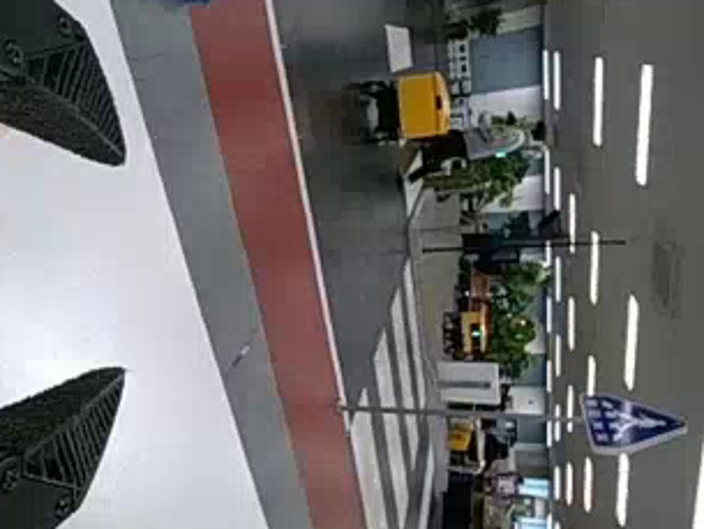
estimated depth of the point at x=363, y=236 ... 449 cm
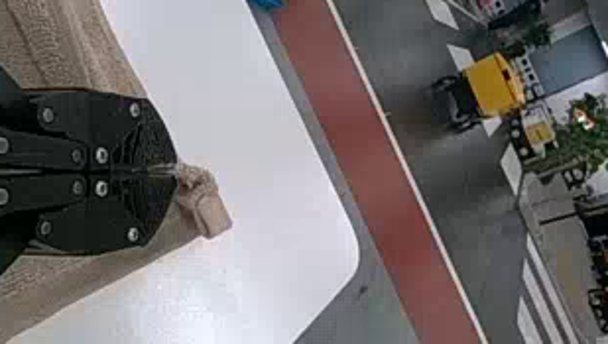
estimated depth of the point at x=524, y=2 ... 1278 cm
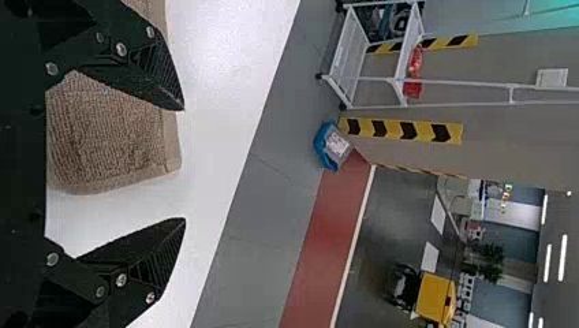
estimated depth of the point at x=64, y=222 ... 19 cm
